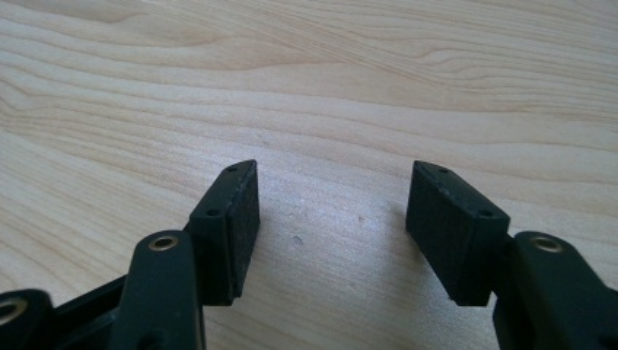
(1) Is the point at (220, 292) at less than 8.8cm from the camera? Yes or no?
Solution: Yes
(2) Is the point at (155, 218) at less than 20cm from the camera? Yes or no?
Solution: Yes
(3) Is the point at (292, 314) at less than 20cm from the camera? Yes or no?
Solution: Yes
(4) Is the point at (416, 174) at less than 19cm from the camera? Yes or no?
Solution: Yes
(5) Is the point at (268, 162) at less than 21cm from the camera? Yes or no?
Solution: Yes
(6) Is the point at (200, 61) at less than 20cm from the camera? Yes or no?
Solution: Yes
